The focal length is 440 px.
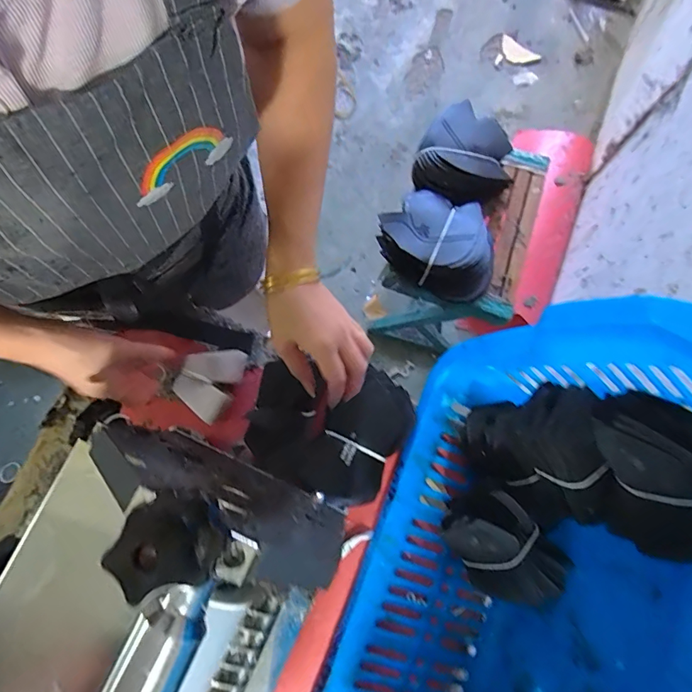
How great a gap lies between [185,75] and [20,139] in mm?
78

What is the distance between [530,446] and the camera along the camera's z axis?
0.430m

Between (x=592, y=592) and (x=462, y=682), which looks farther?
(x=462, y=682)

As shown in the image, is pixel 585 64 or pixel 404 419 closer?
pixel 404 419

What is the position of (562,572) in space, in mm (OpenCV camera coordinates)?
(211, 221, 428)

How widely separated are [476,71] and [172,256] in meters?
1.469

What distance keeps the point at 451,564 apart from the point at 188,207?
0.439 meters

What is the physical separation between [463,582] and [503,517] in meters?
0.107

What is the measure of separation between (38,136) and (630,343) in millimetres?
373

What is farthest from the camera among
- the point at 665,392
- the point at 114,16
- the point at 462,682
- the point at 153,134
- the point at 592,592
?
the point at 462,682

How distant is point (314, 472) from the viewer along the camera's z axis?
0.473 m

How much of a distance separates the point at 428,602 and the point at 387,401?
0.713 feet

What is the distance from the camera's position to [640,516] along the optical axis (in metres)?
0.372

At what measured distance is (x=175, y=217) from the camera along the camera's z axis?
0.299 meters

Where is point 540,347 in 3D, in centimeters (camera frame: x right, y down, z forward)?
(17.4, 0.1, 39.1)

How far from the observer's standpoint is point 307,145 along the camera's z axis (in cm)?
36.4

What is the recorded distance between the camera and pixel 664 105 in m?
0.954

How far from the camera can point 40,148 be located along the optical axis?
190 mm

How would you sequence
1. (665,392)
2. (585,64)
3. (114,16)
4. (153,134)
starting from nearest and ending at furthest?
1. (114,16)
2. (153,134)
3. (665,392)
4. (585,64)

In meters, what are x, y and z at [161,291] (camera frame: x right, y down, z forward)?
(-0.190, -0.056, 0.453)

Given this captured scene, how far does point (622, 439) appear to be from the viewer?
13.69 inches

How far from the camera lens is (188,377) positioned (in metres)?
0.485

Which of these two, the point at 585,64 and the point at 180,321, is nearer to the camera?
the point at 180,321
